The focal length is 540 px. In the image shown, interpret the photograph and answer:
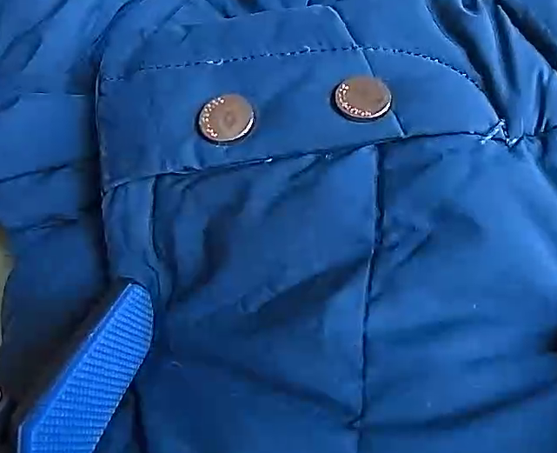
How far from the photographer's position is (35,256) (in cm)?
13.0

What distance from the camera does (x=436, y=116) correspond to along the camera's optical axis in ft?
0.377

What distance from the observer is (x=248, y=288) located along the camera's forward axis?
0.109 metres

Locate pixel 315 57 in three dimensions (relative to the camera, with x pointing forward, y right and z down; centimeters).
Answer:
(12.7, 0.9, -4.1)

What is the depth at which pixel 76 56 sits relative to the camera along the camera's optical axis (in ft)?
0.482

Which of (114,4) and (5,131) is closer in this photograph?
(5,131)

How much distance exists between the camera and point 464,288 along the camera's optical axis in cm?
10.2

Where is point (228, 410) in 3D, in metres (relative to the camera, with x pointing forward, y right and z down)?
(0.103, -0.011, 0.037)

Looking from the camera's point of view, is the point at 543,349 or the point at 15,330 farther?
the point at 15,330

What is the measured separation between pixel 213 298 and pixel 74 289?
3.7cm

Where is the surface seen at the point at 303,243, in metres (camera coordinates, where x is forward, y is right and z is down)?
(0.110, 0.005, 0.003)

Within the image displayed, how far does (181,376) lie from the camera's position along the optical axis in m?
0.110

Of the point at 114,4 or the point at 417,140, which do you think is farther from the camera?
the point at 114,4

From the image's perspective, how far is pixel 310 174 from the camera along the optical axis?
0.115 meters

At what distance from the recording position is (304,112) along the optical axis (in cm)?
12.1

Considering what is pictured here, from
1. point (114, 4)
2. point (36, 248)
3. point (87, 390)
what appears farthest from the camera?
point (114, 4)

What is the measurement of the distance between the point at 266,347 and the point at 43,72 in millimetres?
101

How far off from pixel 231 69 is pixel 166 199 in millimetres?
38

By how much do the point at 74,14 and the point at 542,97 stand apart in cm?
13.9

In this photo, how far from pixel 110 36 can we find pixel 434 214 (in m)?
0.110

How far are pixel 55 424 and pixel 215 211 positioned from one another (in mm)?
57

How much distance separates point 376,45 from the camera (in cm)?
12.6

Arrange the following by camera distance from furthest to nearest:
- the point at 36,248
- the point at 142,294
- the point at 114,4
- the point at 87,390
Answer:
1. the point at 114,4
2. the point at 36,248
3. the point at 142,294
4. the point at 87,390
